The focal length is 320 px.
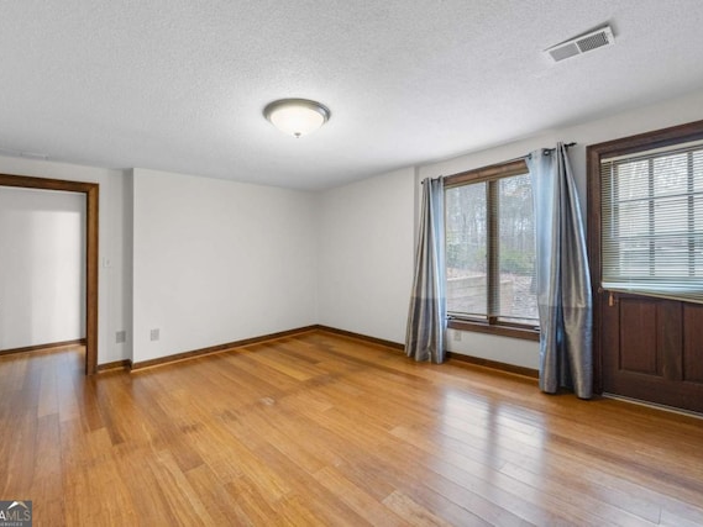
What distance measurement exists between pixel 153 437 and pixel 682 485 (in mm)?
3289

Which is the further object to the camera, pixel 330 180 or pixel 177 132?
pixel 330 180

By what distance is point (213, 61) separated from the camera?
1851 millimetres

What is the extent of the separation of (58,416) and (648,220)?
17.0 feet

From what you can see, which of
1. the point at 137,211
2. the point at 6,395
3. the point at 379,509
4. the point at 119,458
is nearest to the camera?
the point at 379,509

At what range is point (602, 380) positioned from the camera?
2.90 metres

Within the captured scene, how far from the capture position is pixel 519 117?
107 inches

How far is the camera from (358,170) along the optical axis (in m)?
4.39

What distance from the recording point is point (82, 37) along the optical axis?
5.32 feet

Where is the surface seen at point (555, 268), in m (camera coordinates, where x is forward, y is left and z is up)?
(3.01, -1.90, -0.05)

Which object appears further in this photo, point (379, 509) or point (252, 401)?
point (252, 401)

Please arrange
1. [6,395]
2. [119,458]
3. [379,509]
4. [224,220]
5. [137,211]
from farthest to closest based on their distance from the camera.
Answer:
[224,220]
[137,211]
[6,395]
[119,458]
[379,509]

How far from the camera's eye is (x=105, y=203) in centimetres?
393

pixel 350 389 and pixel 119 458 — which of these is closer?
pixel 119 458

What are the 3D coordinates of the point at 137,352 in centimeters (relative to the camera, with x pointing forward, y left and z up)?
(385, 259, -107)

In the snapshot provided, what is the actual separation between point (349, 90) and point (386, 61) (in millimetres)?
394

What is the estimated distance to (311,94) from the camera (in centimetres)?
224

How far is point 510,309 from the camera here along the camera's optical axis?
355cm

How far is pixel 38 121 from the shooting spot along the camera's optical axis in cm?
259

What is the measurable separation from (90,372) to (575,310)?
16.9ft

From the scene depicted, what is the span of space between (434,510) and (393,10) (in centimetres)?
243

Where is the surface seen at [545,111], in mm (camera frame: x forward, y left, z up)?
(2632, -1580, 1240)

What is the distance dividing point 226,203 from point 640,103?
463cm
